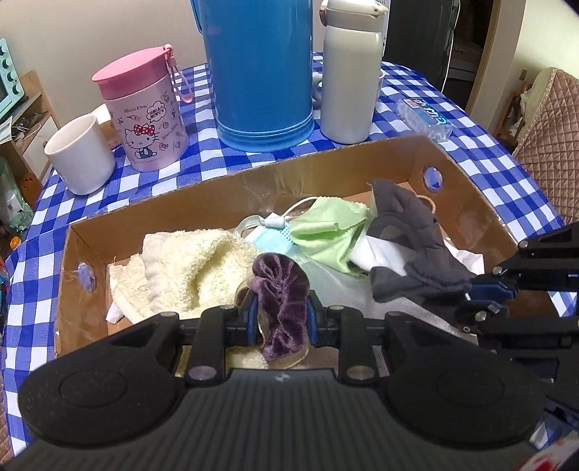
In this photo, does the point at (x=173, y=29) lie less than 400 millimetres from the point the shot was taken from?
=> Nope
Is the point at (x=419, y=21) more in the foreground than the point at (x=224, y=36)?
=> Nope
How far is the point at (x=434, y=335) from where the picture was taken in millimetres? Roughly is fine. Write numbers in words.
=> Seventy-four millimetres
The point at (x=267, y=209) nearer to the lens than the point at (x=184, y=263)?
=> Nope
need distance the point at (x=434, y=335) to the point at (x=419, y=21)
Give it in millimetres. Roughly is fine. Write numbers in words.
=> Nine hundred seven millimetres
depth from camera for the point at (x=467, y=195)
Give it in millimetres. Roughly is fine. Write numbers in words.
=> One hundred ninety-five millimetres
How far from the point at (x=467, y=195) is the point at (x=267, y=209) in millimetres? Roughly is fine. Write numbers in words.
=> One hundred eighty-one millimetres
